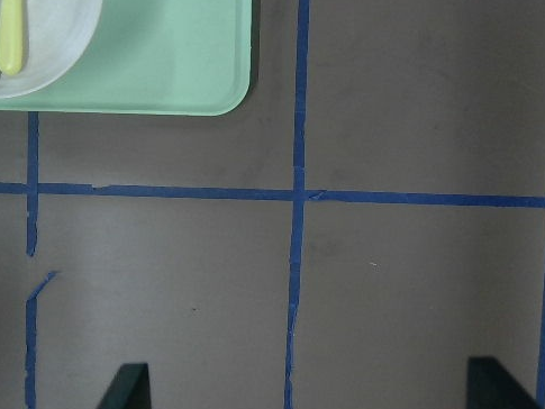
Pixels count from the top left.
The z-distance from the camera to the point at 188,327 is 49.6 centimeters.
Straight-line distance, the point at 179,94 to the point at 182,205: 10.1 centimeters.
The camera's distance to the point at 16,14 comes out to 45.2 centimeters.
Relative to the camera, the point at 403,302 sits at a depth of 49.9 centimeters.
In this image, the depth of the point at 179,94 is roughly 47.0 centimeters.
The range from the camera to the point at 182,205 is 48.3 centimeters.
